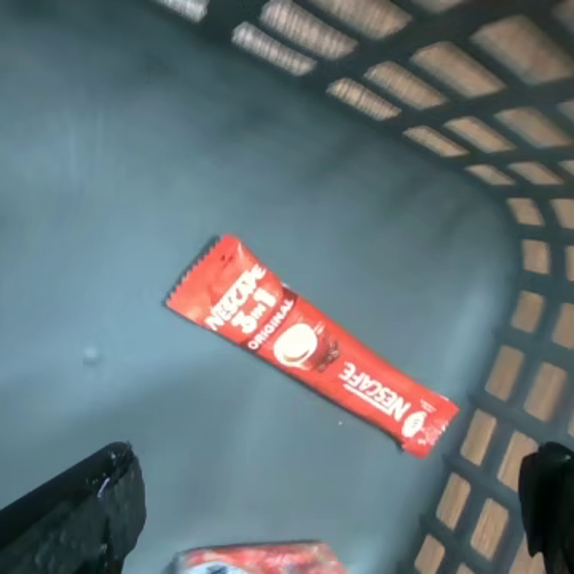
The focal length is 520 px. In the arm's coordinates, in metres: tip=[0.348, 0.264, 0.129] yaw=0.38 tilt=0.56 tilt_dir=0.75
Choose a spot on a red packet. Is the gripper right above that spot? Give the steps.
Red packet: at (230, 295)
Going straight down, the gripper lands at: (184, 311)
Error right in the image ~ 0.016 m
Error up in the image ~ 0.004 m
Image right, in the arm's axes = (cos(yaw), sin(yaw)) = (cos(0.38), sin(0.38)) = (0.929, 0.371)
Image up, in the arm's axes = (-sin(yaw), cos(yaw)) = (-0.371, 0.929)
Move = error right * image right + error up * image up = 0.016 * (0.929, 0.371) + 0.004 * (-0.371, 0.929) = (0.013, 0.010) m
New position = tip + move = (0.348, 0.264) + (0.013, 0.010) = (0.361, 0.274) m
Length of the move = sqrt(0.013**2 + 0.010**2) = 0.016 m
Lined up (within 0.02 m)? 0.016 < 0.02, so yes
